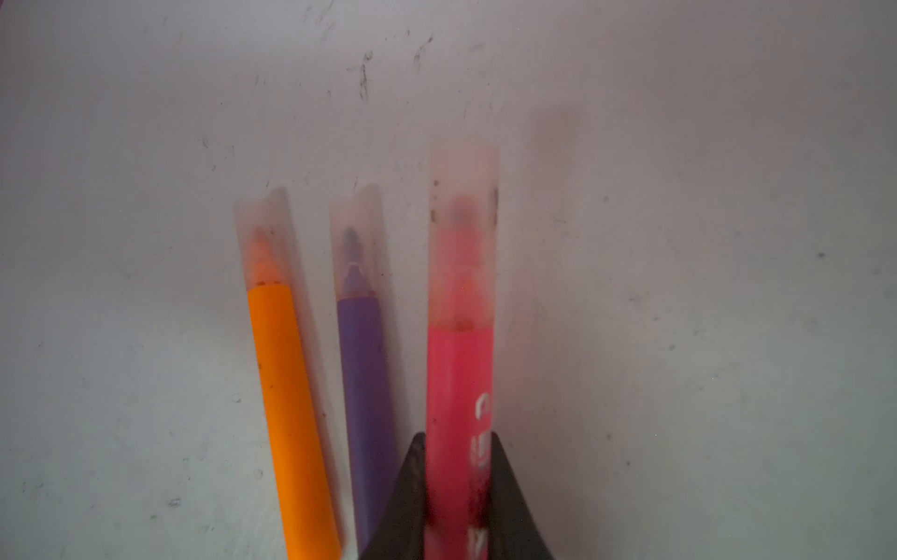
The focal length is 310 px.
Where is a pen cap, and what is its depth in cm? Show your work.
Location: (350, 213)
Edges: (348, 197), (357, 297)
Span in pixels = √((357 − 348)² + (297 − 197)²) = 100 px
Physical span ≈ 4.0 cm
Distance = focal length × physical span ÷ span in pixels = 310 × 4.0 ÷ 100 = 12.4 cm
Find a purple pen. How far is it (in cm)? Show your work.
Location: (366, 378)
Edges: (343, 376), (387, 372)
Span in pixels = √((387 − 343)² + (376 − 372)²) = 44 px
Physical span ≈ 1.5 cm
Distance = focal length × physical span ÷ span in pixels = 310 × 1.5 ÷ 44 = 10.6 cm
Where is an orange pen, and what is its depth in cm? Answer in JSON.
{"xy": [303, 493], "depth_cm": 10.4}
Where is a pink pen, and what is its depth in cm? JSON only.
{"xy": [444, 541], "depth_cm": 6.1}
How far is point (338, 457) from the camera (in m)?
0.114
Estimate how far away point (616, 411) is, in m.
0.096
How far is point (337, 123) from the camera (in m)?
0.136
